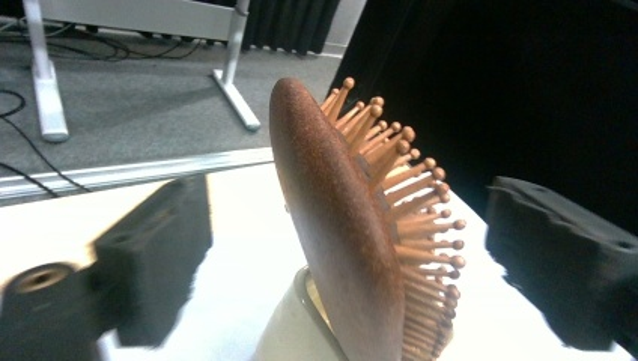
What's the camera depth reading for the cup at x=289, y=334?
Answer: About 17.6 cm.
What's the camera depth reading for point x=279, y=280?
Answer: About 29.2 cm.
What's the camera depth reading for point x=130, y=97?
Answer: About 140.2 cm.
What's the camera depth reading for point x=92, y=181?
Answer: About 104.8 cm.
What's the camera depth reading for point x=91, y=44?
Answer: About 158.8 cm.
